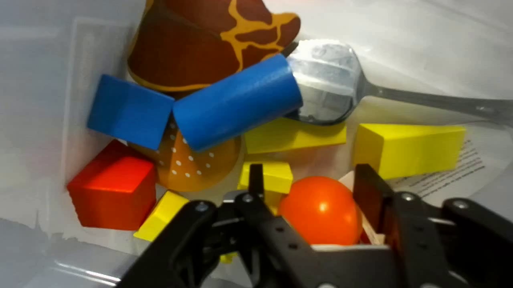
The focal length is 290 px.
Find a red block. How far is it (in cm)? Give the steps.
Position in the image: (114, 188)
Opposite edges: (82, 225), (150, 160)
Size in the image = √((150 − 82)² + (225 − 160)²) = 94 px
Physical size ≈ 5.2 cm
Depth = focal length × physical size / size in the image = 290 × 5.2 / 94 = 16.0 cm
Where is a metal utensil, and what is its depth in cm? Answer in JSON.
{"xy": [326, 80], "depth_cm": 15.7}
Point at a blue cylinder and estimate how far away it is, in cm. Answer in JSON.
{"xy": [238, 101], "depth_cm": 13.5}
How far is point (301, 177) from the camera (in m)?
0.196
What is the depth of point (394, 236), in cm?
10.2
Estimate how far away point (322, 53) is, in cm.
15.8
